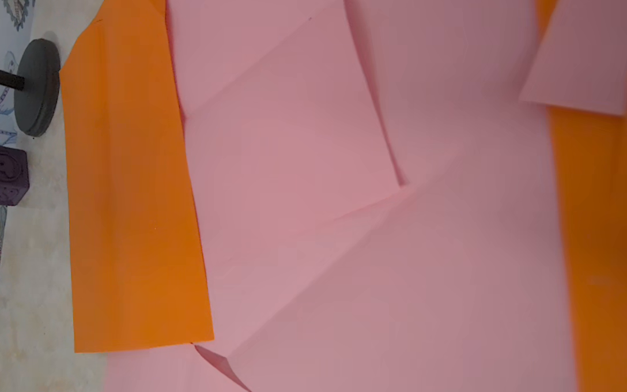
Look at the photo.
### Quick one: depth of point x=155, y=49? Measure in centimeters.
29.7 cm

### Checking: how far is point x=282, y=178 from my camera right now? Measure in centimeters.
22.0 cm

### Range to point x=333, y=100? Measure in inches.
8.2 in

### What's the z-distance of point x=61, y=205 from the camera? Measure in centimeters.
38.2 cm

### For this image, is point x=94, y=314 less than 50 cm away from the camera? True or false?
true

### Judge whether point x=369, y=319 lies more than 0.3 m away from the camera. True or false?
false

